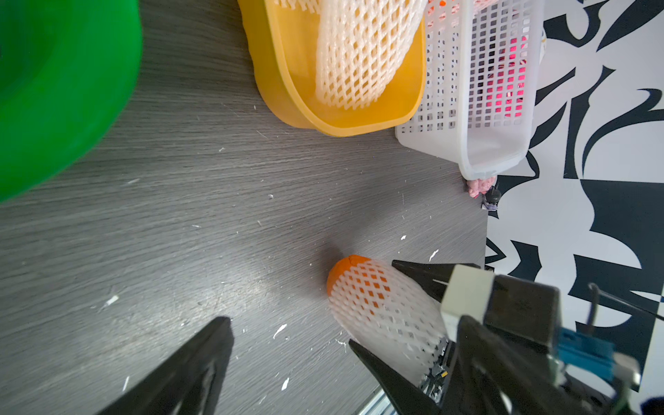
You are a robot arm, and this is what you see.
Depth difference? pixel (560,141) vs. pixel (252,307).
32.0 centimetres.

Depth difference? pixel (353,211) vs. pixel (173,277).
11.3 centimetres.

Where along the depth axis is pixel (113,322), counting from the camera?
14.7 centimetres.

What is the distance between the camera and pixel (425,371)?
16.7 centimetres.

